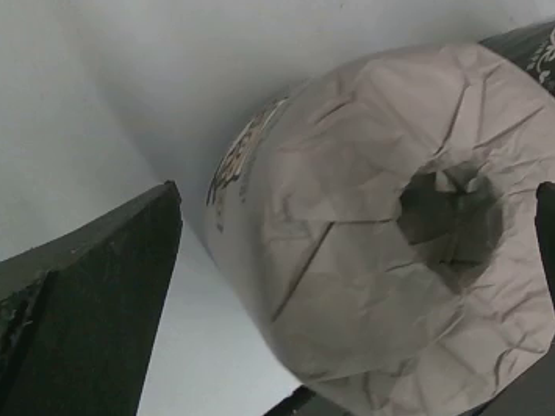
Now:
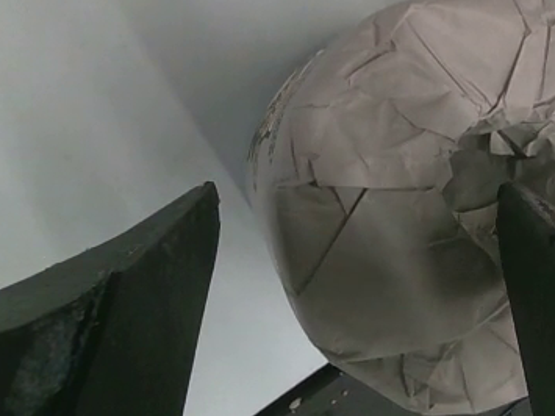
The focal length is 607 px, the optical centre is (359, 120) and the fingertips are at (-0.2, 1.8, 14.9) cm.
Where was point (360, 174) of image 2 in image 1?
[328, 209]
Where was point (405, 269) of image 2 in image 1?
[368, 294]
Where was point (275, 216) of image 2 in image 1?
[249, 250]
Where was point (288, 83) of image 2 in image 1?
[249, 131]
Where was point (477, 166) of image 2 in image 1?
[424, 202]
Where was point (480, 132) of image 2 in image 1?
[428, 171]
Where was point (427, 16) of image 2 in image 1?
[383, 70]
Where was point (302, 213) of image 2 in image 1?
[276, 246]
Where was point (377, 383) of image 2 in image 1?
[345, 400]
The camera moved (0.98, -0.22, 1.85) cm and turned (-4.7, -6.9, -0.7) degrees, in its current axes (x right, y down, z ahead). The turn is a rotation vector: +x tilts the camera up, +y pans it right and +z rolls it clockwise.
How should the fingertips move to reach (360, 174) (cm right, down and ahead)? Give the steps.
In image 1: (328, 209)
Lens distortion: small
With the camera's turn undone = (328, 209) rotated by (4.7, 6.9, 0.7) degrees = (400, 159)
Disparity in x = 400 - 360 = 40 px
Pixels from centre = 400 - 359 = 41 px
Depth = (focal length · move right - pixels from centre · move ahead) / disparity = (607 · 0.98 - 41 · 1.85) / 40 = (594.86 - 75.85) / 40 = 519.01 / 40 = 13.0 cm
Right of the camera = (x - centre x) · depth / focal length = (360 - 359) · 13.0 / 607 = 0.0 cm
Down from the camera = (y - centre y) · depth / focal length = (174 - 120) · 13.0 / 607 = 1.2 cm
Offset = (right, down, depth) - fingertips = (0.0, 1.2, 13.0) - (-0.2, 1.8, 14.9) = (0.2, -0.6, -1.9) cm
Between the fingers? no
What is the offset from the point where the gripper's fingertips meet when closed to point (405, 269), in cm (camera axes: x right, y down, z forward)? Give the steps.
In image 1: (368, 294)
Lens distortion: small
With the camera's turn undone = (368, 294) rotated by (4.7, 6.9, 0.7) degrees = (439, 243)
Disparity in x = 439 - 405 = 34 px
Pixels from centre = 439 - 359 = 80 px
Depth = (focal length · move right - pixels from centre · move ahead) / disparity = (607 · 0.98 - 80 · 1.85) / 34 = (594.86 - 148) / 34 = 446.86 / 34 = 13.1 cm
Right of the camera = (x - centre x) · depth / focal length = (405 - 359) · 13.1 / 607 = 1.0 cm
Down from the camera = (y - centre y) · depth / focal length = (269 - 120) · 13.1 / 607 = 3.2 cm
Offset = (right, down, depth) - fingertips = (1.0, 3.2, 13.1) - (-0.2, 1.8, 14.9) = (1.2, 1.4, -1.8) cm
Between the fingers? yes
